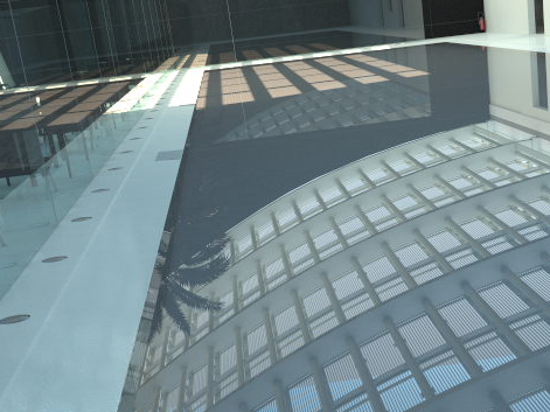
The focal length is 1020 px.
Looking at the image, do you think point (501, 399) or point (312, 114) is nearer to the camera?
point (501, 399)

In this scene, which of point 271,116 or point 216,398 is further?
point 271,116

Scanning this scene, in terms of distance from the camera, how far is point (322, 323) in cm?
573

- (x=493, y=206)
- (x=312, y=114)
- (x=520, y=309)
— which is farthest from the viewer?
(x=312, y=114)

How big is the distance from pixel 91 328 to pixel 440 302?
2103 millimetres

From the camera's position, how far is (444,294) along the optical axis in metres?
5.98

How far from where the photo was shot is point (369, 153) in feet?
39.9

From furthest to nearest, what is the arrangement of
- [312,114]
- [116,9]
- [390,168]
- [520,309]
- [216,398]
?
[116,9], [312,114], [390,168], [520,309], [216,398]

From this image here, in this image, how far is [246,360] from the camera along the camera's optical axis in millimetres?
5278

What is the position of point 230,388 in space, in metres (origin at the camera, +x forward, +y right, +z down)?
(4.89, -0.22, 0.88)

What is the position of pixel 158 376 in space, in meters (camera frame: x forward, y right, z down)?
(5.22, -0.60, 0.87)

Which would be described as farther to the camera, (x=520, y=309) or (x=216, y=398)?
(x=520, y=309)

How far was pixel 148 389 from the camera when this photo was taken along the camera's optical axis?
16.5ft

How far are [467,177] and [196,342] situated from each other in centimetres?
475

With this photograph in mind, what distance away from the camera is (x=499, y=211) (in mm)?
8064

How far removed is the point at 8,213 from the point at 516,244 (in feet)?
12.3

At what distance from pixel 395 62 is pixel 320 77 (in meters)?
3.47

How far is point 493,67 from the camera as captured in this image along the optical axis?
23.1 m

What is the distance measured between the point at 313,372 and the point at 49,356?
164cm

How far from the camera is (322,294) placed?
20.8 ft

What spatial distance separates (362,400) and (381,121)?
11004 millimetres

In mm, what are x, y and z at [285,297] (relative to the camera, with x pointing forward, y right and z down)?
(6400, 64, 568)

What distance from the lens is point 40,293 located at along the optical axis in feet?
23.5
